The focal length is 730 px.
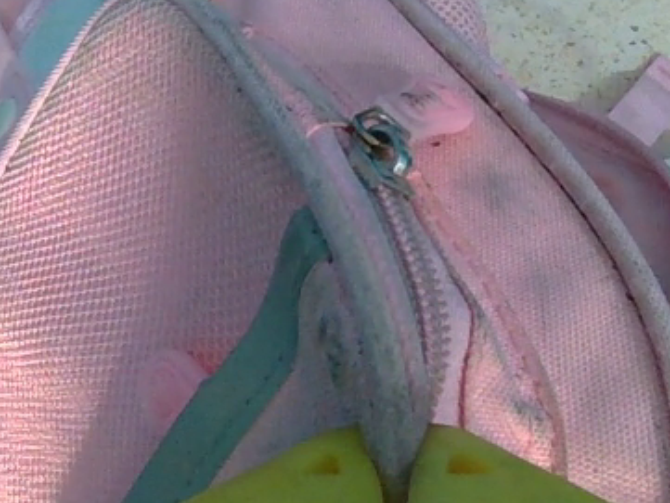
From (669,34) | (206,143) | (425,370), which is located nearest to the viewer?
(425,370)

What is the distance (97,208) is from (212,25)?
39 millimetres

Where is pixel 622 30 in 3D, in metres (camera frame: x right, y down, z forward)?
(0.152, -0.117, 0.366)

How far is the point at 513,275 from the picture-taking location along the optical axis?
0.342ft

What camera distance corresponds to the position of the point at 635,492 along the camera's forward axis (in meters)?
0.10

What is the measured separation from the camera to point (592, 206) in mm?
109

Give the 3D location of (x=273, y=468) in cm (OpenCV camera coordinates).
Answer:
(-0.6, 2.3, 8.0)

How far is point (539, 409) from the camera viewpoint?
0.10 metres

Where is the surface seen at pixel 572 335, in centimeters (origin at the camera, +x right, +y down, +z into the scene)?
(3.4, 1.2, 10.3)

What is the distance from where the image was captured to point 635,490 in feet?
0.32

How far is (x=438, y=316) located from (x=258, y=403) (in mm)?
30

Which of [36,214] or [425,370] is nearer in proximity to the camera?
[425,370]

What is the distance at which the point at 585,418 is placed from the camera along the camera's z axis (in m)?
0.10

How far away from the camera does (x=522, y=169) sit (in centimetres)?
11.3

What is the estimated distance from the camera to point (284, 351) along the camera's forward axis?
0.10 metres

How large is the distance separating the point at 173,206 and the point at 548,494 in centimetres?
7.4

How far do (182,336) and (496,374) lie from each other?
0.05 m

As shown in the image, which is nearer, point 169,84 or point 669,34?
point 169,84

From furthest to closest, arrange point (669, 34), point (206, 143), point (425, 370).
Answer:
1. point (669, 34)
2. point (206, 143)
3. point (425, 370)

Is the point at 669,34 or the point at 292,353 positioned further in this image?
the point at 669,34

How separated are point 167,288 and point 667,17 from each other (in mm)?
346

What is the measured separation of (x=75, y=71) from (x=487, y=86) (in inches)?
2.73

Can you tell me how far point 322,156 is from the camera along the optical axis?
9.7cm
